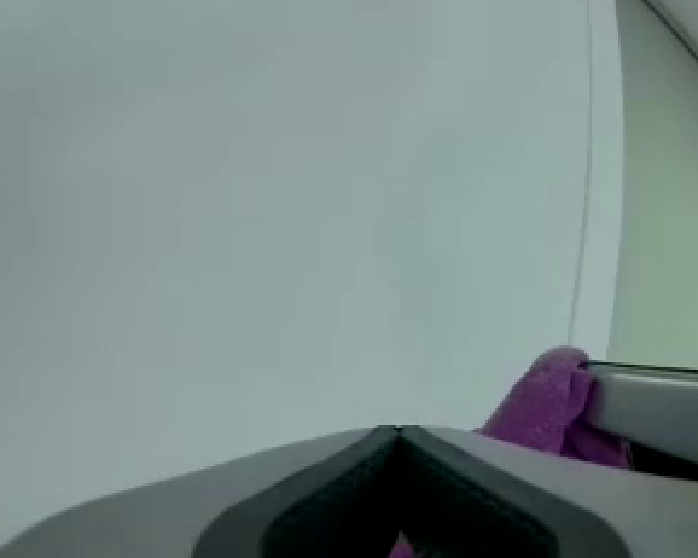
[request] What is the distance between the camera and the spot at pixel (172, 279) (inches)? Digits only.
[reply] 13.1
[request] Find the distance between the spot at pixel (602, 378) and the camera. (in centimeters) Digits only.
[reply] 11.1
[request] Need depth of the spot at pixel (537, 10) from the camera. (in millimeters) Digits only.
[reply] 466
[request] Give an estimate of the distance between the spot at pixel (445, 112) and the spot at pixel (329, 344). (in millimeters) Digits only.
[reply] 308
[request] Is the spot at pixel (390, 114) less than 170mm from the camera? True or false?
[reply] false
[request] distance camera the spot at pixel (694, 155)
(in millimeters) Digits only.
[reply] 902
